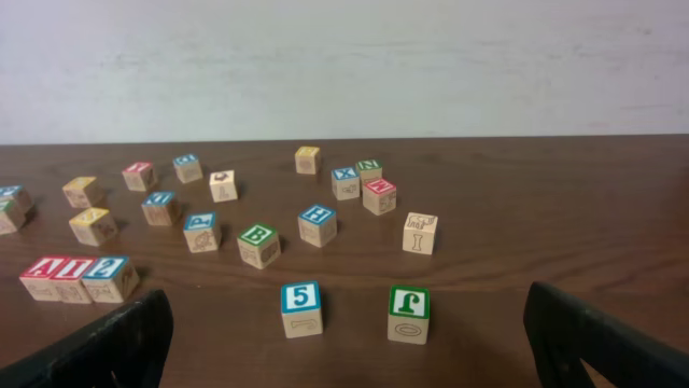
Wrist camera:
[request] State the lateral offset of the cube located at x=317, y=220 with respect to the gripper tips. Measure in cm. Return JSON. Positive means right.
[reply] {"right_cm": -2.7}
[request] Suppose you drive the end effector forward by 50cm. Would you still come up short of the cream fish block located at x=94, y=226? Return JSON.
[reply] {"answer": false}
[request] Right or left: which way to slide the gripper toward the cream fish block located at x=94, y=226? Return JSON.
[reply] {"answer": "left"}
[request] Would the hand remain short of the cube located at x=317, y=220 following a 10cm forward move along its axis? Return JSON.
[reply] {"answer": true}
